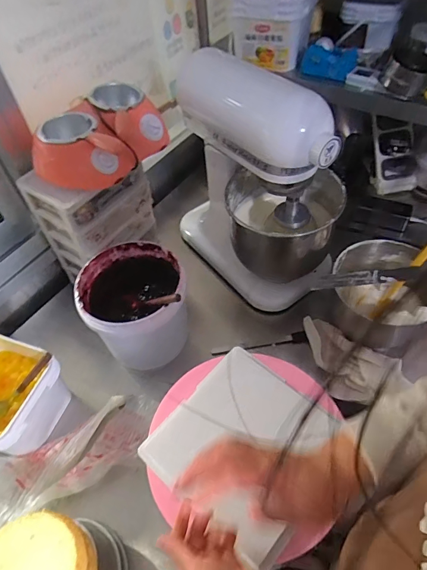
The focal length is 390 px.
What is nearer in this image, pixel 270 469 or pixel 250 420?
pixel 270 469

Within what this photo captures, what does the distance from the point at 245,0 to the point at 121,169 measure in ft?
1.472

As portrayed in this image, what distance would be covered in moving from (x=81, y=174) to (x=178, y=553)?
0.567m

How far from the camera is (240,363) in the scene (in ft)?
2.001

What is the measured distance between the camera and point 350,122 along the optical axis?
3.094ft

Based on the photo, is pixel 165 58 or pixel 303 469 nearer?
pixel 303 469

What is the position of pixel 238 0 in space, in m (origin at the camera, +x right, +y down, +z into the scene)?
(0.049, -0.565, 0.767)

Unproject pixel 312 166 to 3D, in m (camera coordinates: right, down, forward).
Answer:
(0.158, -0.188, 0.615)

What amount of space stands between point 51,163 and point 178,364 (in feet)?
1.886

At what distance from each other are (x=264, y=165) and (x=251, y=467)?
0.463m

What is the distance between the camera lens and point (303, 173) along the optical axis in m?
0.631

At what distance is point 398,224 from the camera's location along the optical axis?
944 millimetres

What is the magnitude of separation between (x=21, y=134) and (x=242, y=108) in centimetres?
41.1

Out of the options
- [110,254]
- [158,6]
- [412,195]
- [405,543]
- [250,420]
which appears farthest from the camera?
[412,195]

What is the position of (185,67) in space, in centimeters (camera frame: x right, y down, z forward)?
(-5.1, -39.5, 70.2)

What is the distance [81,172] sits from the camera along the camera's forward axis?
0.656 metres

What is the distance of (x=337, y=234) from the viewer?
95.2cm

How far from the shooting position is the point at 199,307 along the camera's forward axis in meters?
1.063

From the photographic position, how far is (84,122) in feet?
2.190

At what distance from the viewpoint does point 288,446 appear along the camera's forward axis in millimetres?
553

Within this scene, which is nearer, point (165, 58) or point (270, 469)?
point (270, 469)

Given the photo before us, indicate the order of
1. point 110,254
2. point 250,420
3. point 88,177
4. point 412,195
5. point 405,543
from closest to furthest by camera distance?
point 405,543
point 250,420
point 88,177
point 110,254
point 412,195

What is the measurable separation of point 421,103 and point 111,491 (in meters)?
0.945
